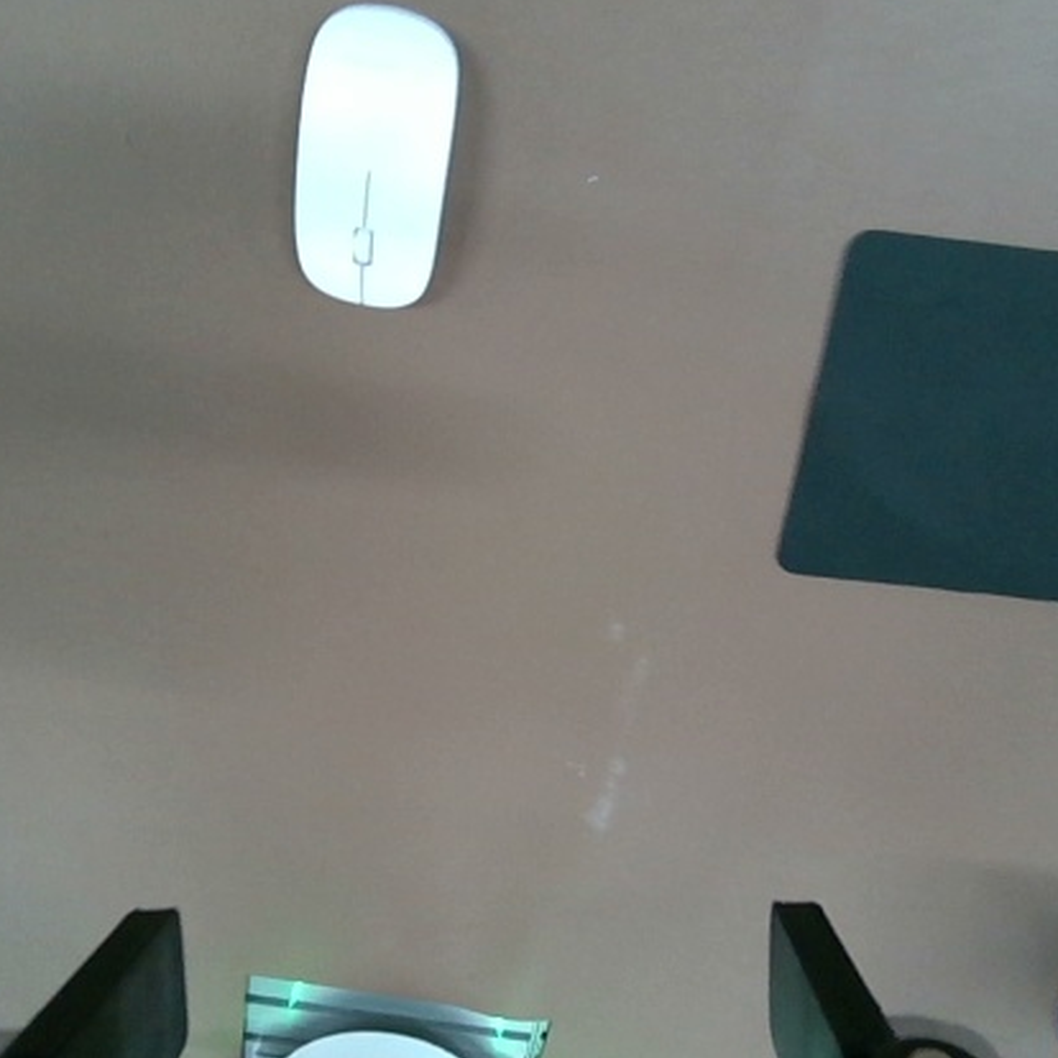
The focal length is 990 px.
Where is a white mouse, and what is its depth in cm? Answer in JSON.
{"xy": [379, 77], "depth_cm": 37.6}
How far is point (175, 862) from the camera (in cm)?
59.0
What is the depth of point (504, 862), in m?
0.584
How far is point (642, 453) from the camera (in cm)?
45.8
